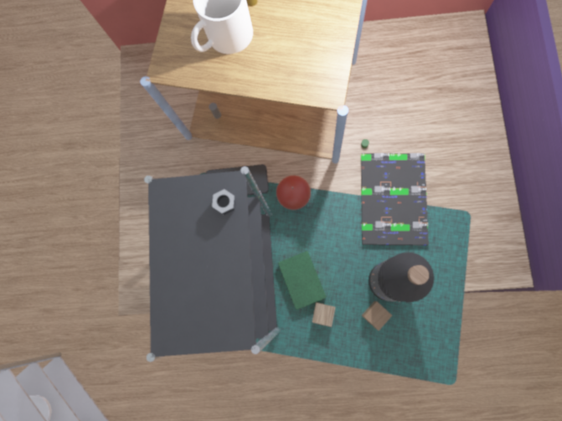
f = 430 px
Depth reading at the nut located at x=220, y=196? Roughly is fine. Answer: 26 inches
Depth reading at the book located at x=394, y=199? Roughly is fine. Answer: 40 inches
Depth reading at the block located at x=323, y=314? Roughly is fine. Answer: 37 inches
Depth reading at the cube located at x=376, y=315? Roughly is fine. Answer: 37 inches
